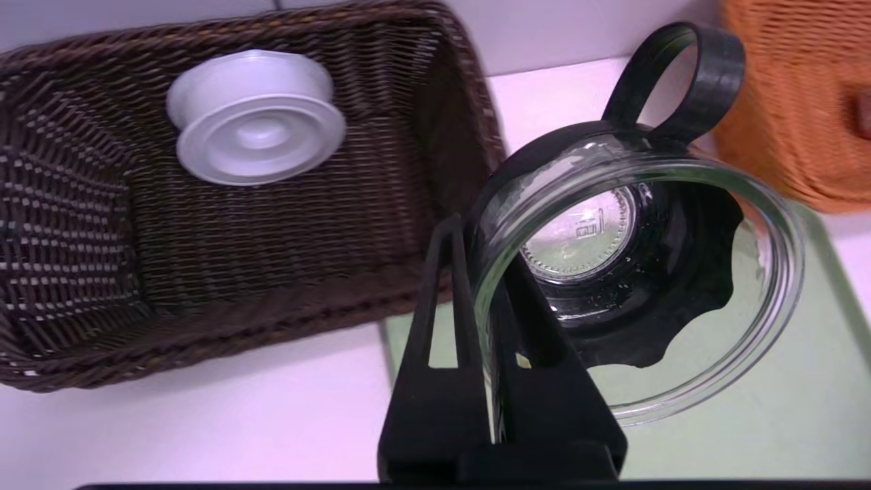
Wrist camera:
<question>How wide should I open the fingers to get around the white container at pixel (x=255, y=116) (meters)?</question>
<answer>0.092 m</answer>
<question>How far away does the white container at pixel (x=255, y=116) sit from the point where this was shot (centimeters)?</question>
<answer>26.2 cm</answer>
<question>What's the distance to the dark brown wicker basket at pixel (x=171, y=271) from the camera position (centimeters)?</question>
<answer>32.5 cm</answer>
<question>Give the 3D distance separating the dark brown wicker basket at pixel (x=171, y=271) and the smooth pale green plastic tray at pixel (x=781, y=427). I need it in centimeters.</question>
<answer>48.5 cm</answer>
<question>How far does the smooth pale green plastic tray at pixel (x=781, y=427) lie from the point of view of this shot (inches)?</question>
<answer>13.4 in</answer>
